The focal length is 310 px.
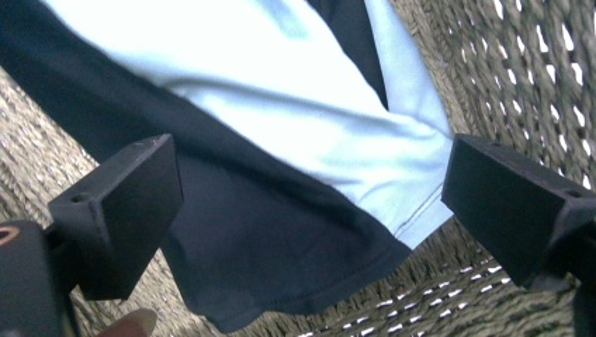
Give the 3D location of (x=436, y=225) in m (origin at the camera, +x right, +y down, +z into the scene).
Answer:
(0.081, 0.033, 0.179)

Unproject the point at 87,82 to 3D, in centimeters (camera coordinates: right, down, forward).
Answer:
(-10.8, -4.4, 15.5)

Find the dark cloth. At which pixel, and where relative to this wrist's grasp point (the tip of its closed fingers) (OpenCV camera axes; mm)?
(267,246), offset (-23, 52, 79)

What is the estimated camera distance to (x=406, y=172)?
0.172m

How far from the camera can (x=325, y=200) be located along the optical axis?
177mm

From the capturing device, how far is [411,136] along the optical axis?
166mm

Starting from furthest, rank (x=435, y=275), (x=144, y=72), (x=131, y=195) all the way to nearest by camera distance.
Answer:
(x=435, y=275), (x=144, y=72), (x=131, y=195)

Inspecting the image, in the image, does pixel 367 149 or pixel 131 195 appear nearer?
pixel 131 195

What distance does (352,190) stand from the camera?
17.5 centimetres

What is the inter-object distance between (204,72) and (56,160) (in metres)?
0.106

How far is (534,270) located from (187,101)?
0.157m

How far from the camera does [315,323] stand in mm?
202

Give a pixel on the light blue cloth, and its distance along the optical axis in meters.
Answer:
(295, 90), 0.159 meters

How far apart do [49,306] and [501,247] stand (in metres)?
0.090

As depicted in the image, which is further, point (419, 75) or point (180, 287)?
point (180, 287)

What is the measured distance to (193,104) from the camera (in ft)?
0.533

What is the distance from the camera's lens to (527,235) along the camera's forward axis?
67 mm

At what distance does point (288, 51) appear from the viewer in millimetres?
157

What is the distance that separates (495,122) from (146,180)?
15.8 centimetres
